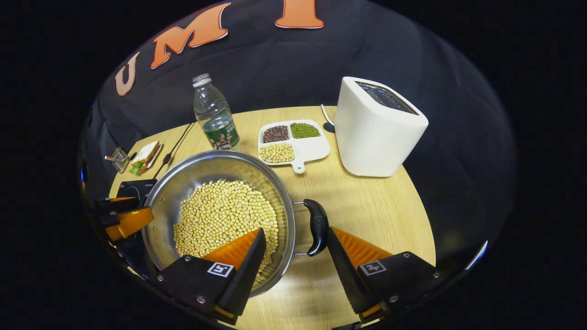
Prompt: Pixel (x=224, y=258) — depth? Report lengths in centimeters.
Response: 8

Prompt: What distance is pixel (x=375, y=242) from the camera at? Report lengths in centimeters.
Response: 16

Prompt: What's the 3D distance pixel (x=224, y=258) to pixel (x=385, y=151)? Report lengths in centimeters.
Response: 24

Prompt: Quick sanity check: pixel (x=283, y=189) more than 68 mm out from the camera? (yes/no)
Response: yes

